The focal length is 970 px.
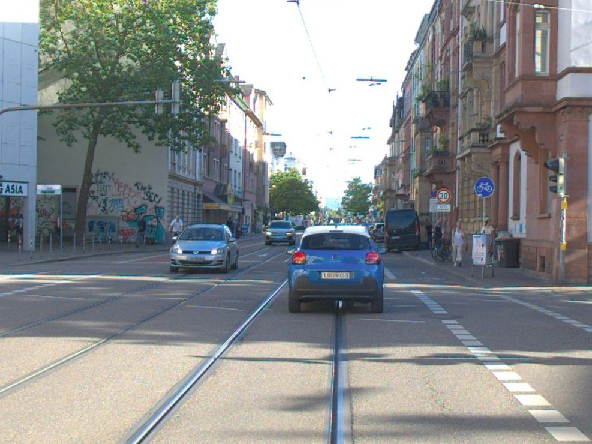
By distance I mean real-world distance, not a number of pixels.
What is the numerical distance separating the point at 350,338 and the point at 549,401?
5086 millimetres

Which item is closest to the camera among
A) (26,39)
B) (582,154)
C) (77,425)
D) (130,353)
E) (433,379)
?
(77,425)

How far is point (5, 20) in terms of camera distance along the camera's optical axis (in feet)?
151

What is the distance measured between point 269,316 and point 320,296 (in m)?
0.92

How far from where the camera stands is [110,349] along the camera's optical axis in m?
11.8

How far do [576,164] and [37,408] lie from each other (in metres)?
20.7

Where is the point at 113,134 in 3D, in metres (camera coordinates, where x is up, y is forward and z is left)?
(4.63, 54.63, 10.15)

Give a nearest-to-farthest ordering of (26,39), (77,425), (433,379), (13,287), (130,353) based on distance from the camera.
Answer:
1. (77,425)
2. (433,379)
3. (130,353)
4. (13,287)
5. (26,39)

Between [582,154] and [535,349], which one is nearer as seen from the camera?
[535,349]

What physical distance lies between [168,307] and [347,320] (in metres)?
3.79

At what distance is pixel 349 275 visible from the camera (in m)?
16.3

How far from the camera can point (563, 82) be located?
89.3 feet

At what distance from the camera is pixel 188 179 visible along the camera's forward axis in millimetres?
70018

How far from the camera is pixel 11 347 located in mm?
11932

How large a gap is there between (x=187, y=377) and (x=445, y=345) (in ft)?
12.5

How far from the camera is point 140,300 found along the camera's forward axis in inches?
756

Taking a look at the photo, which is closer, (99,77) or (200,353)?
(200,353)

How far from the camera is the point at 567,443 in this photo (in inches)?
262

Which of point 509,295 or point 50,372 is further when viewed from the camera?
point 509,295

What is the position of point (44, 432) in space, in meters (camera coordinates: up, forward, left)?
(-1.44, 7.08, 1.80)

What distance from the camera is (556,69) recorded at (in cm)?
2778

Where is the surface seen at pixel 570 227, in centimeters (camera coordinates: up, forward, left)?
(-15, 2605, -749)

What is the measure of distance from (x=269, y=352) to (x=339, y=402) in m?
3.17
